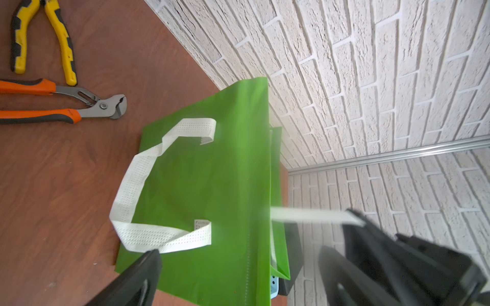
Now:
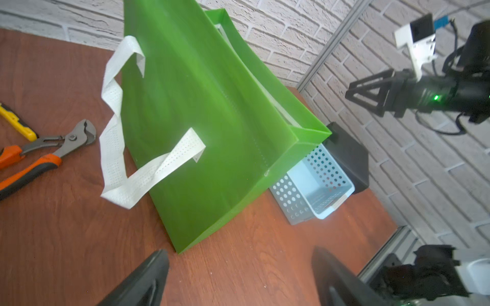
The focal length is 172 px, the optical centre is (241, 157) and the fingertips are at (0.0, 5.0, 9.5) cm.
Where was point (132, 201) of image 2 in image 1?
[134, 247]
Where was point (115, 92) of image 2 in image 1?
[174, 140]
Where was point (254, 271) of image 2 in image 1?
out of view
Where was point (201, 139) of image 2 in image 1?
[211, 237]
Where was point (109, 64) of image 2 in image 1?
[183, 123]
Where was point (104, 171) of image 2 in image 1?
[121, 187]
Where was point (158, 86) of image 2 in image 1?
[207, 165]
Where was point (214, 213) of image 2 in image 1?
[180, 289]
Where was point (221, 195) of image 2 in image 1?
[195, 285]
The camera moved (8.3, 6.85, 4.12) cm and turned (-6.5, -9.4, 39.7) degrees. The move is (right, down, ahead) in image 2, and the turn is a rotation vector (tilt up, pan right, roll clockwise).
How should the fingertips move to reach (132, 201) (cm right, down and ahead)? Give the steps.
Same point in image 1: (134, 247)
Lens distortion: small
Corrected for the turn = (134, 247) rotated by (6.5, 9.4, -39.7) degrees = (238, 254)
Disparity in x = 238 - 132 = 106 px
Pixels from centre = 238 - 241 = -3 px
Depth = (focal length × move right - pixels from centre × move ahead) / disparity = (172 × 8.3 - (-3) × 4.12) / 106 = (1427.6 - (-12.36)) / 106 = 1439.96 / 106 = 13.6 cm
Right of the camera ≈ -8.6 cm
Down from the camera ≈ 3.2 cm
Offset = (right, down, depth) - fingertips = (-8.6, 3.2, 13.6) - (0.0, 5.0, 9.5) = (-8.6, -1.8, 4.1) cm
Between the fingers? no
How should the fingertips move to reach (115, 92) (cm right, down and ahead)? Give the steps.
Same point in image 1: (174, 140)
Lens distortion: small
Corrected for the turn = (174, 140) rotated by (6.5, 9.4, -39.7) degrees = (201, 159)
Disparity in x = 201 - 115 = 86 px
Pixels from centre = 201 - 241 = -40 px
Depth = (focal length × move right - pixels from centre × move ahead) / disparity = (172 × 8.3 - (-40) × 4.12) / 86 = (1427.6 - (-164.8)) / 86 = 1592.4 / 86 = 18.5 cm
Right of the camera ≈ -13.5 cm
Down from the camera ≈ -6.7 cm
Offset = (right, down, depth) - fingertips = (-13.5, -6.7, 18.5) - (0.0, 5.0, 9.5) = (-13.5, -11.7, 9.0) cm
Between the fingers? no
